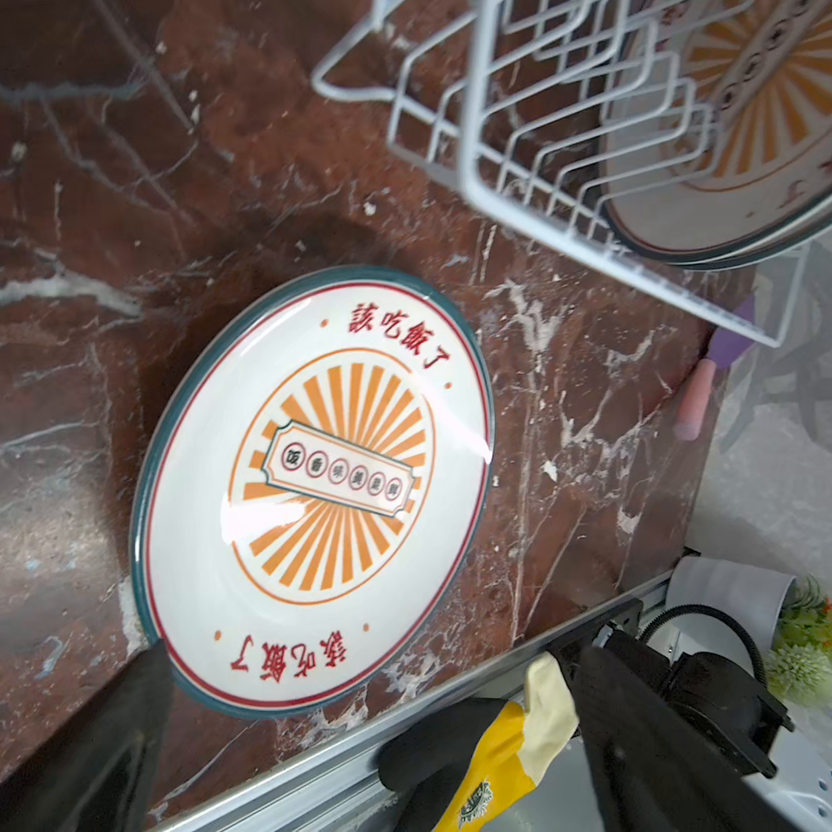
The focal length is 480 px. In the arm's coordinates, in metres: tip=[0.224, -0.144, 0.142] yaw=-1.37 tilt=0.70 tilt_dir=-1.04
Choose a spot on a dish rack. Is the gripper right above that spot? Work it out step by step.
Dish rack: pixel (539, 78)
Where the gripper would land: (175, 483)
Gap right in the picture ~ 0.232 m
Gap up in the picture ~ 0.175 m
Picture right, in the arm's axes = (cos(yaw), sin(yaw)) = (cos(-1.37), sin(-1.37)) = (0.199, -0.980)
Picture up, in the arm's axes = (-sin(yaw), cos(yaw)) = (0.980, 0.199)
Move = gap right * picture right + gap up * picture up = 0.232 * (0.199, -0.980) + 0.175 * (0.980, 0.199) = (0.218, -0.193) m
New position = tip + move = (0.224, -0.144) + (0.218, -0.193) = (0.442, -0.337) m
Distance to move = sqrt(0.218**2 + (-0.193)**2) = 0.291 m
Lined up (within 0.02 m)? 0.291 >= 0.02, so no
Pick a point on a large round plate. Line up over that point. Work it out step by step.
Large round plate: pixel (315, 480)
Where the gripper would land: (175, 483)
Gap right in the picture ~ 0.067 m
Gap up in the picture ~ -0.020 m
Picture right, in the arm's axes = (cos(yaw), sin(yaw)) = (cos(-1.37), sin(-1.37)) = (0.199, -0.980)
Picture up, in the arm's axes = (-sin(yaw), cos(yaw)) = (0.980, 0.199)
Move = gap right * picture right + gap up * picture up = 0.067 * (0.199, -0.980) + (-0.020) * (0.980, 0.199) = (-0.006, -0.070) m
New position = tip + move = (0.224, -0.144) + (-0.006, -0.070) = (0.218, -0.214) m
Distance to move = sqrt((-0.006)**2 + (-0.070)**2) = 0.070 m
Lined up before moving (within 0.02 m)? 0.070 >= 0.02, so no
